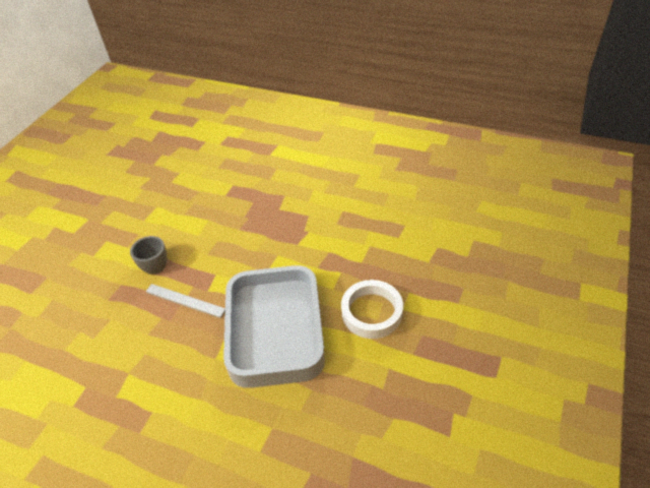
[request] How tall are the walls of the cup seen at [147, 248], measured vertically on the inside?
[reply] 40 mm
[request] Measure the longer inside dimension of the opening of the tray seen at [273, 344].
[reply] 176 mm
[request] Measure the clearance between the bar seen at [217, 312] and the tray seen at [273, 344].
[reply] 7 mm
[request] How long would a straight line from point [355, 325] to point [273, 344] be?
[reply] 130 mm
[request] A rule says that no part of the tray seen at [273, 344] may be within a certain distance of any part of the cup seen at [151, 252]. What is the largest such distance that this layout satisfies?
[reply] 135 mm
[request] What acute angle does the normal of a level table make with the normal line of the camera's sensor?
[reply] 42 degrees
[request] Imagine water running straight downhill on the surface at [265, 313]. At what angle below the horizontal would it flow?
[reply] 0 degrees
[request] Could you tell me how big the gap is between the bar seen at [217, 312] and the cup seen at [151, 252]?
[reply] 21 mm
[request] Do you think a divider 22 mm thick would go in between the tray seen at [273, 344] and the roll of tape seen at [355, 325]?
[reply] yes
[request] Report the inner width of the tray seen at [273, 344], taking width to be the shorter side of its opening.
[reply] 129 mm
